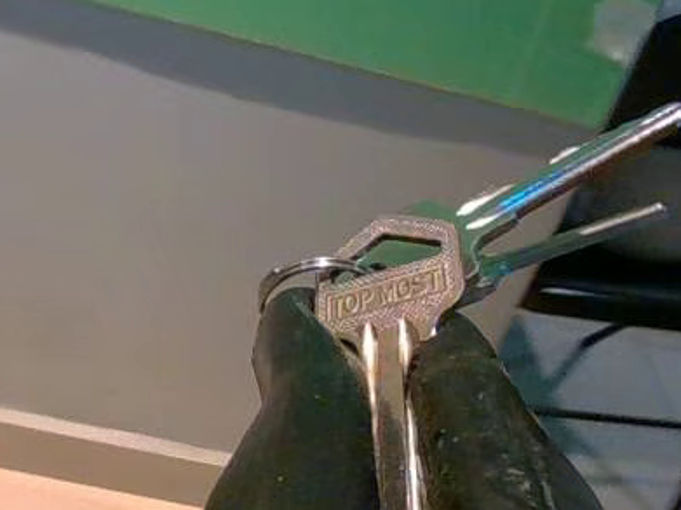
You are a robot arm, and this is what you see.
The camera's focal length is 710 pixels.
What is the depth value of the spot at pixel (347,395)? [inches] 2.7 in
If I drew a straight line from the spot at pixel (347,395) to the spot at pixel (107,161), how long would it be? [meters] 0.619 m
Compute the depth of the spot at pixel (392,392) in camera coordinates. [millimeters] 75 mm
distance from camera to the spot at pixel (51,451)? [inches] 33.3 in
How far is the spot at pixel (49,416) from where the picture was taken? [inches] 33.2 in
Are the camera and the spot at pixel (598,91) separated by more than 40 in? no
